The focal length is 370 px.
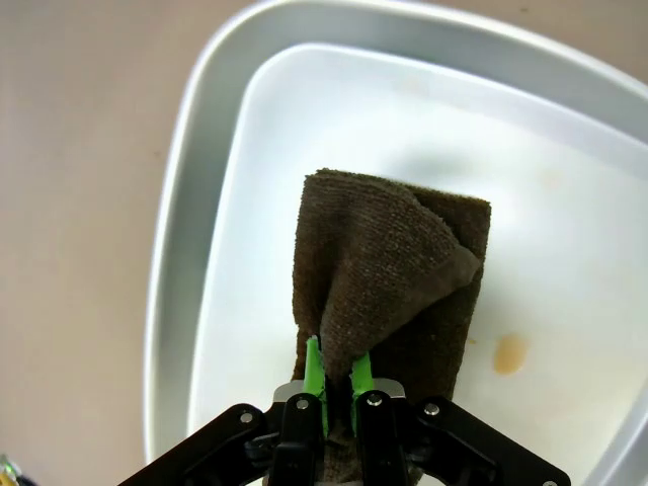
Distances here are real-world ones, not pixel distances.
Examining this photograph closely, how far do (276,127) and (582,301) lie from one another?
0.537ft

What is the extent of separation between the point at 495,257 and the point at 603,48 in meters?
0.123

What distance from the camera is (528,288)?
0.148m

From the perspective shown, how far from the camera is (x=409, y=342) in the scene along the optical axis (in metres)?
0.143

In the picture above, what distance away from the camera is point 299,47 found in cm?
15.1

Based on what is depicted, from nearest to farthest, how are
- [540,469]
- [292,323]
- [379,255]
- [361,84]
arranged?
[540,469]
[379,255]
[361,84]
[292,323]

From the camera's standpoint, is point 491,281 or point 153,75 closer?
point 491,281

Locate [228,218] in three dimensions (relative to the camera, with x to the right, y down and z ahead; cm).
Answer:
(-4.5, -1.5, 17.0)

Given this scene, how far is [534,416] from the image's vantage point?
6.05 inches

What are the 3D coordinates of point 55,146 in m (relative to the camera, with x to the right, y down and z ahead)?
(-0.179, -0.069, 0.194)

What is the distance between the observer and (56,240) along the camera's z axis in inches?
7.95

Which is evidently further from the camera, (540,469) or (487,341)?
(487,341)

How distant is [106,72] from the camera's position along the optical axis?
7.03 inches

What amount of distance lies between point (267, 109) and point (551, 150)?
0.129m

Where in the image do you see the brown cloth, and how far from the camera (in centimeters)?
(391, 273), 12.2 centimeters

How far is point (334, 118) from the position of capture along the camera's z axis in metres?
0.155

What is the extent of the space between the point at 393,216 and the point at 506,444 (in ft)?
0.261

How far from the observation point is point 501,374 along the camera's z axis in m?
0.155

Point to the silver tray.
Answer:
(191, 253)
